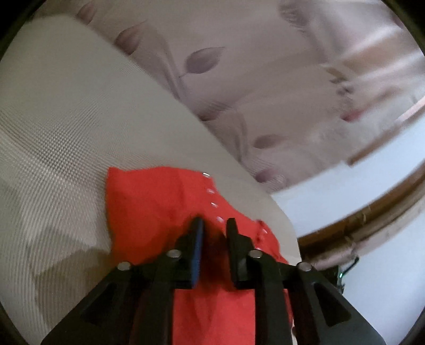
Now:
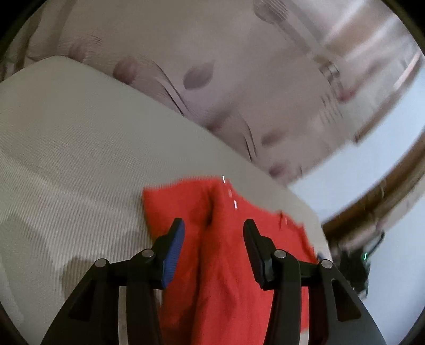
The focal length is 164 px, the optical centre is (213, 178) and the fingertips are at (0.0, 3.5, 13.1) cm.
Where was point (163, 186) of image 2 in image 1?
[133, 170]
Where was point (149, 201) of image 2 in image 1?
[114, 185]
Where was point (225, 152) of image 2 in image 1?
[214, 146]
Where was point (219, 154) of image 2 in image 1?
[206, 147]
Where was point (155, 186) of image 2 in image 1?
[123, 169]
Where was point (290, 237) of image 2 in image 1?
[265, 244]
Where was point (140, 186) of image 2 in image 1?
[109, 166]
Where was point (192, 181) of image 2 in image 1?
[169, 169]
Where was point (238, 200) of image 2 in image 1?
[219, 198]
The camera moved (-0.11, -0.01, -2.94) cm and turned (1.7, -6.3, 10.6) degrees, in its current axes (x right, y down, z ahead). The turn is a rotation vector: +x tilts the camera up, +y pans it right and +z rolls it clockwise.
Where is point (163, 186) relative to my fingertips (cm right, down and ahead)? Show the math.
Same point in image 1: (133, 170)
Lens distortion: small
Corrected for the turn = (133, 170) rotated by (-1.7, 6.3, -10.6) degrees = (154, 188)
Disparity in x = 154 - 163 = -9 px, too small to triangulate
Depth ≈ 18.3 cm
Right of the camera = (x - centre x) · depth / focal length = (163 - 213) · 18.3 / 164 = -5.6 cm
Down from the camera = (y - centre y) · depth / focal length = (186 - 178) · 18.3 / 164 = 0.9 cm
From the fingertips = (right, down, depth) - fingertips = (-5.6, 0.9, 18.3) - (0.0, 3.5, 13.1) = (-5.6, -2.6, 5.2) cm
Between the fingers? no
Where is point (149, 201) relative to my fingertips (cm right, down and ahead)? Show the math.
Same point in image 1: (114, 185)
Lens distortion: too large to triangulate
Depth ≈ 15.9 cm
Right of the camera ≈ -6.5 cm
Down from the camera ≈ 2.3 cm
From the fingertips = (right, down, depth) - fingertips = (-6.5, 2.3, 15.9) - (0.0, 3.5, 13.1) = (-6.5, -1.2, 2.8) cm
Between the fingers? no
